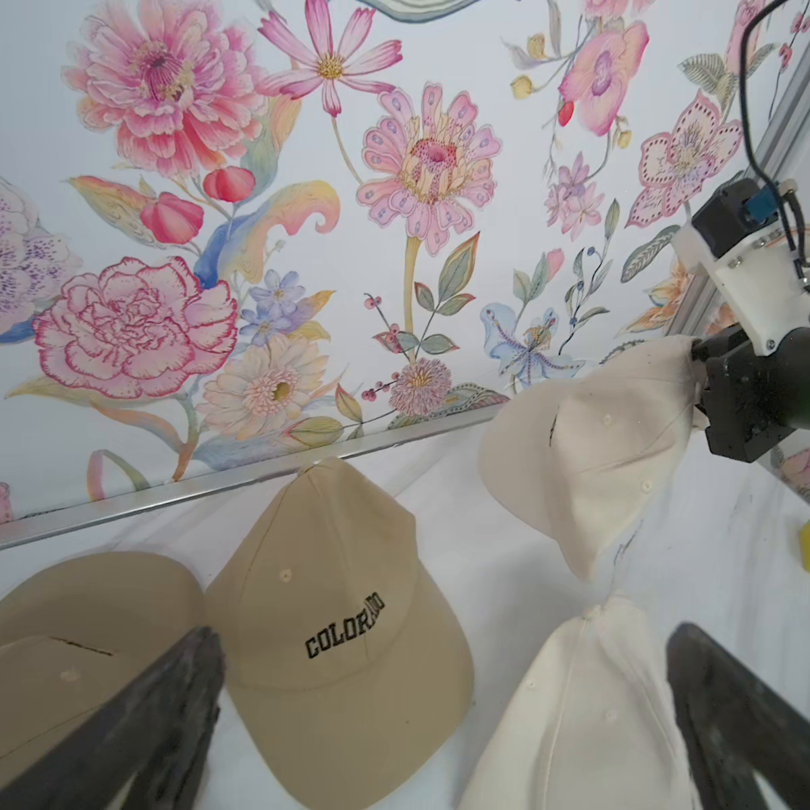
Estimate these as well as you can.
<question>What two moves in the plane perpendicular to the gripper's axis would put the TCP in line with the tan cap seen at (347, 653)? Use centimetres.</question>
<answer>7.4 to the left; 22.5 down</answer>
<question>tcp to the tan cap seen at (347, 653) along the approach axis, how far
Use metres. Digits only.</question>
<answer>0.158</answer>
